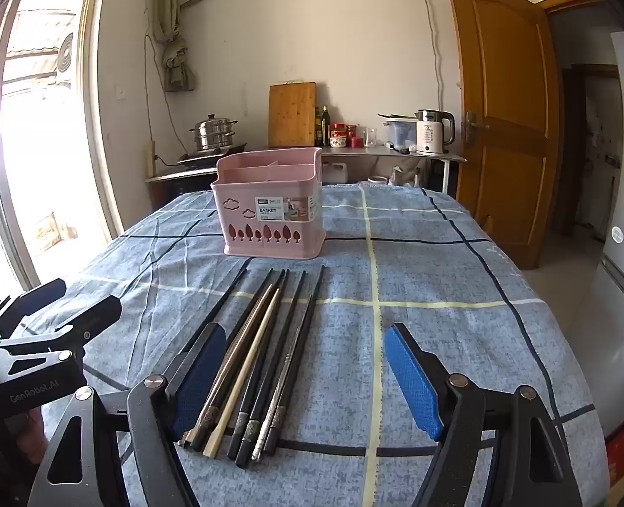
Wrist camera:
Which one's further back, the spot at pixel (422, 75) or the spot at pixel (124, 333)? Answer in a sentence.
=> The spot at pixel (422, 75) sits farther back.
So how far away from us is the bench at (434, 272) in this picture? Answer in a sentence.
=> The camera is 0.299 m from the bench at (434, 272).
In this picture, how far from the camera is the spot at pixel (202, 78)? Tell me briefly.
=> 1.458 m or so.
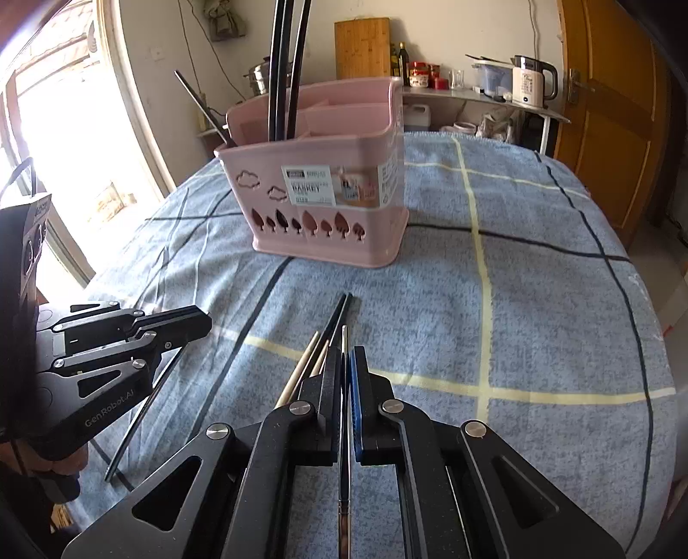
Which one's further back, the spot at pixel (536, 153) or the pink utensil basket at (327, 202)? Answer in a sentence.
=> The spot at pixel (536, 153) sits farther back.
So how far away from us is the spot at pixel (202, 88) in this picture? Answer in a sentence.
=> The camera is 1.011 m from the spot at pixel (202, 88).
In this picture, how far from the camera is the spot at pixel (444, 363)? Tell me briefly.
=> 0.148 m or so.
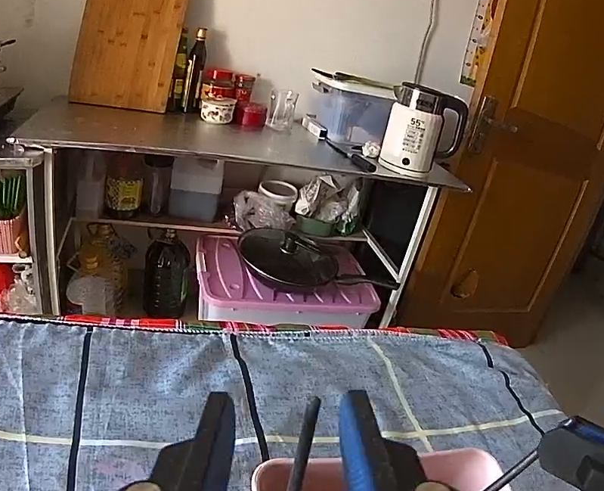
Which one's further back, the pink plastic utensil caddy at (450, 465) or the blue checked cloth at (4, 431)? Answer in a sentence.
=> The blue checked cloth sits farther back.
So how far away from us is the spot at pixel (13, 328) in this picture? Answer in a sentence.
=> The camera is 0.417 m from the spot at pixel (13, 328).
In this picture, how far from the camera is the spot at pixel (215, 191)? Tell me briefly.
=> 1.412 m or so.
